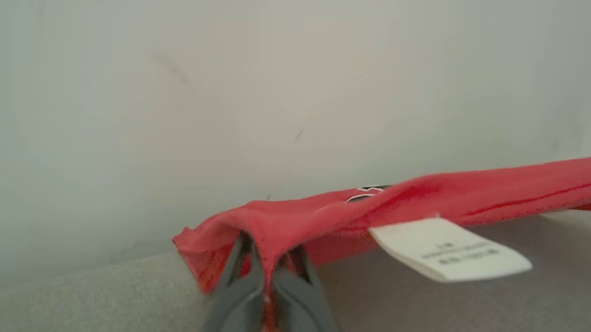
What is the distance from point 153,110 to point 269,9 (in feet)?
0.469

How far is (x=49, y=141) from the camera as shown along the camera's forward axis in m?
0.293

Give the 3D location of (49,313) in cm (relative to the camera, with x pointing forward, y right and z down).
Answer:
(17.4, -13.5, 8.1)

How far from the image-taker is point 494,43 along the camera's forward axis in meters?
0.510

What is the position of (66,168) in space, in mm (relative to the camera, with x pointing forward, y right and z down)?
(308, -210, 1)

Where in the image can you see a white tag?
[448,250]

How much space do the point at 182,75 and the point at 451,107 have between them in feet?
1.219

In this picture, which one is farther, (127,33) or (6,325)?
(127,33)

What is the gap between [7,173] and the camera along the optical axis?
11.26 inches

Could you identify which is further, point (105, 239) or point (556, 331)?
point (105, 239)

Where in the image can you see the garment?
[521,195]

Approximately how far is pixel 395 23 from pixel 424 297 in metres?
0.307

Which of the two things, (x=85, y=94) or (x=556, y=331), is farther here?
(x=85, y=94)

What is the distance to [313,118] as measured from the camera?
42.0 centimetres

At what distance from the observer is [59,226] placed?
32.6 cm

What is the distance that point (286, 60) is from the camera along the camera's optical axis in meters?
0.374

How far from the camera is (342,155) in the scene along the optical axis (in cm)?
46.5

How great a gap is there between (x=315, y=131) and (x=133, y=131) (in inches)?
8.01

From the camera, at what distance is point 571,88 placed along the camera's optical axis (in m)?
0.638
